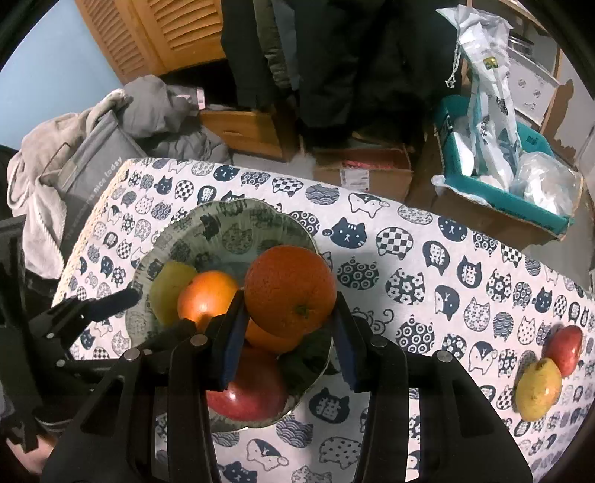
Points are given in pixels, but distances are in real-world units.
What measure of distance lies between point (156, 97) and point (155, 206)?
461mm

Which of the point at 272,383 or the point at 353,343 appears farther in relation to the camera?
the point at 272,383

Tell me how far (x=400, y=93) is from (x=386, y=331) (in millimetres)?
439

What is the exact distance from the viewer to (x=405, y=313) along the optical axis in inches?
7.36

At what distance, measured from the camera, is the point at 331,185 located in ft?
0.909

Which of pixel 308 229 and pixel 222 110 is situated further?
pixel 222 110

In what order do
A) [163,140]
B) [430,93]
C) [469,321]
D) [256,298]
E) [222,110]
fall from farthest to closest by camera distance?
[222,110] > [163,140] > [430,93] > [469,321] > [256,298]

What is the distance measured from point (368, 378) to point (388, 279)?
0.162 m

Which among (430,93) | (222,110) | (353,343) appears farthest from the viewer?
(222,110)

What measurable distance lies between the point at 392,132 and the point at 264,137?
415mm

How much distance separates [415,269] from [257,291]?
0.567ft

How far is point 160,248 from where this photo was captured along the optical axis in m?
0.268

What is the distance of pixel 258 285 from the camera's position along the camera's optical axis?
100 mm

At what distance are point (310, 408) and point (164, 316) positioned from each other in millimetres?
176

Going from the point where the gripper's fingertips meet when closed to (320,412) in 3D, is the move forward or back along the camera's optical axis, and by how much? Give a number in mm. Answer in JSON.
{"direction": "forward", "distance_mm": 39}

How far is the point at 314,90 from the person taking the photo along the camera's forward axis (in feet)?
1.146

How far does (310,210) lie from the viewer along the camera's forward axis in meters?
0.265

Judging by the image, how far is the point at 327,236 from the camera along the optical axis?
0.827 feet

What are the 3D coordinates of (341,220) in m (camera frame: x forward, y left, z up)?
(0.251, -0.060, 0.022)

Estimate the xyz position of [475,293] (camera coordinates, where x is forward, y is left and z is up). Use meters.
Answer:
(0.185, -0.207, -0.058)

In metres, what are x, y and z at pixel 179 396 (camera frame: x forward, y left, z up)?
(0.048, 0.030, -0.044)

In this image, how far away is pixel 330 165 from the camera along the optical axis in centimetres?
65.4

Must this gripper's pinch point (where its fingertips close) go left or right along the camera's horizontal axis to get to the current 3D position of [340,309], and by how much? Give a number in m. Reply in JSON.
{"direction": "right", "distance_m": 0.022}

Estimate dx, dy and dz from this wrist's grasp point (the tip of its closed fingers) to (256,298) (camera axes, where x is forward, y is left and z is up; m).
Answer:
(-0.030, 0.015, 0.011)

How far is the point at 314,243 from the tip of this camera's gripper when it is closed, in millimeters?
85

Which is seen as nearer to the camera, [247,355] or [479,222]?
[247,355]

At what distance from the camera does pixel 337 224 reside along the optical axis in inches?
9.93
